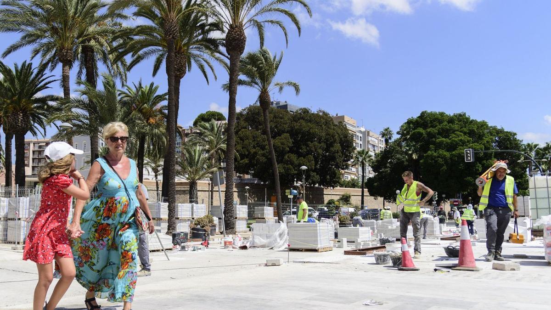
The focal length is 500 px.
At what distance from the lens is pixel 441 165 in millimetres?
54594

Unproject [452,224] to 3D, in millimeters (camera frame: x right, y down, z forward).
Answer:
(13622, 5357, 38094)

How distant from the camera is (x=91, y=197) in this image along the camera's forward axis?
15820 mm

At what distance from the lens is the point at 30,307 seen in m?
5.36

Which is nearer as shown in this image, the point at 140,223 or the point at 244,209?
the point at 140,223

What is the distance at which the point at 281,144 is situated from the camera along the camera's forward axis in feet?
182

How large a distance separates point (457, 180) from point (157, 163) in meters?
32.2

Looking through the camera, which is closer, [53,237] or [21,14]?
[53,237]

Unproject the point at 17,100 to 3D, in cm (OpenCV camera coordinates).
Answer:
(-1518, -319, 2922)

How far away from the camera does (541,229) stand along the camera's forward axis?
982cm

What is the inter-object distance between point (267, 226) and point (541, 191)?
27.9 feet

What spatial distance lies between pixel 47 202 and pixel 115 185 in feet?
1.92

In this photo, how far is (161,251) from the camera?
1451 cm

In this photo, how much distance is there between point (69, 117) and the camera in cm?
2423

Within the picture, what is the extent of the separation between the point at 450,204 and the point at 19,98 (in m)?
43.1

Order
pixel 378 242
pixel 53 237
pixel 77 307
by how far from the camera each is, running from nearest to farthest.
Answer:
pixel 53 237
pixel 77 307
pixel 378 242

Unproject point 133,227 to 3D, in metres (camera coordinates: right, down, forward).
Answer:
(-1.33, 0.68, 4.66)

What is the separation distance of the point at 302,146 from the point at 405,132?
1469cm

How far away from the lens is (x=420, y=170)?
57.6 meters

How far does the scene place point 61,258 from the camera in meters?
4.30

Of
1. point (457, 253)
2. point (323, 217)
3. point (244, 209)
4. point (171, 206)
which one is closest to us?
point (457, 253)

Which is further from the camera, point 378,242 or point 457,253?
point 378,242

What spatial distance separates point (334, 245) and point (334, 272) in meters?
7.66
